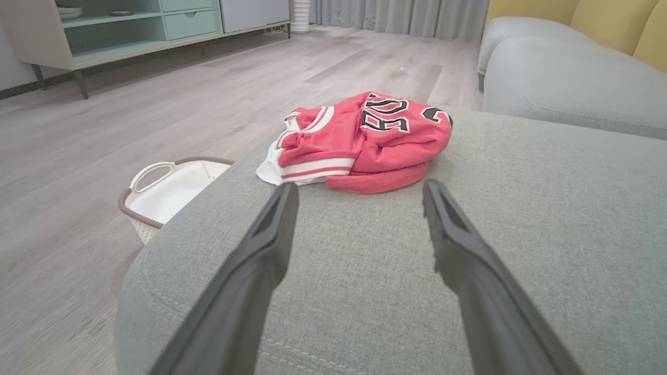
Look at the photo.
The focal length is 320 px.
What's the garment's width in mm? Number only. -> 164
